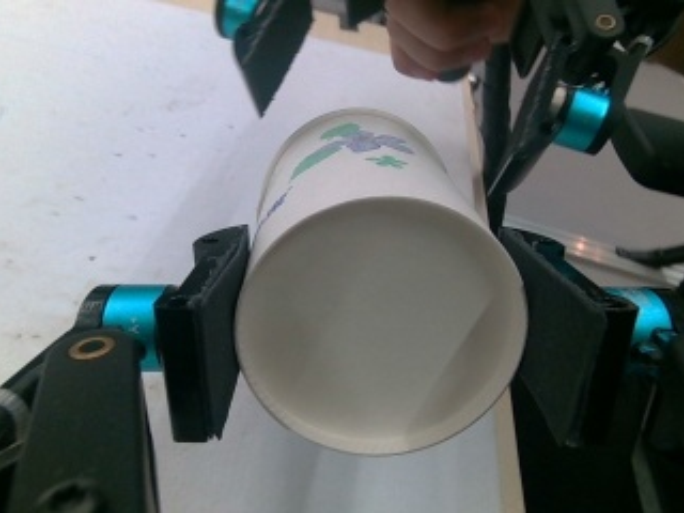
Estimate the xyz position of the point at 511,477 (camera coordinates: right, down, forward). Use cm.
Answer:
(6.9, 9.0, 18.9)

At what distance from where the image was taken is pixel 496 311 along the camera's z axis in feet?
0.261

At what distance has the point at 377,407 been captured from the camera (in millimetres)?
86

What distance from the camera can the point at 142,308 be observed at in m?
0.071

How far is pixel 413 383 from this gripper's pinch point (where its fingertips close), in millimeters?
33

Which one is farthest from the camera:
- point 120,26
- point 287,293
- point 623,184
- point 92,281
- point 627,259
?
point 623,184

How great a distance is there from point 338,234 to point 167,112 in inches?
10.95

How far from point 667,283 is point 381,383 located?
131.6cm

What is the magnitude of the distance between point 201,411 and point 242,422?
11.5 centimetres

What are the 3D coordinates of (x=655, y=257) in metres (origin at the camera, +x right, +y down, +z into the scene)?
(0.779, 0.003, 1.166)

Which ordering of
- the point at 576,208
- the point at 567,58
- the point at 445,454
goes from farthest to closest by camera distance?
the point at 576,208, the point at 445,454, the point at 567,58

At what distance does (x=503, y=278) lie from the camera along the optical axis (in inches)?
3.11

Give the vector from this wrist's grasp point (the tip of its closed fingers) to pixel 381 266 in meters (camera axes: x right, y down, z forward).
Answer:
(0.000, -0.006, -0.036)

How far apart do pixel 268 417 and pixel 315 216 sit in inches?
5.25

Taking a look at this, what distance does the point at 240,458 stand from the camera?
0.174 meters

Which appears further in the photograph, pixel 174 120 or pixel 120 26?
pixel 120 26

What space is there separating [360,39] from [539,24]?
1.134 ft

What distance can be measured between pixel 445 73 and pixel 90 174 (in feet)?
0.654

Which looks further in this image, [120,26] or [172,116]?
[120,26]

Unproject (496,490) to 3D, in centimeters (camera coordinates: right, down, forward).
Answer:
(6.1, 9.3, 18.5)

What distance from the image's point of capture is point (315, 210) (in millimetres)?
78

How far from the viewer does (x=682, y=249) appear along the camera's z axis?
3.772 feet

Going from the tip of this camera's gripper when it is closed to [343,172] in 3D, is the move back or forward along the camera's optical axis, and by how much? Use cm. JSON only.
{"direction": "back", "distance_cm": 2.6}

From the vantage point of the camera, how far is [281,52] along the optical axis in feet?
0.451

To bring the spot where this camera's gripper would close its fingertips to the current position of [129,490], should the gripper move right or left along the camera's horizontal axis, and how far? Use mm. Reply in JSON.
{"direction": "left", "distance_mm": 28}

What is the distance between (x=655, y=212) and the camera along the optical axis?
52.64 inches

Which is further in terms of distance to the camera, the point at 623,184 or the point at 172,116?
the point at 623,184
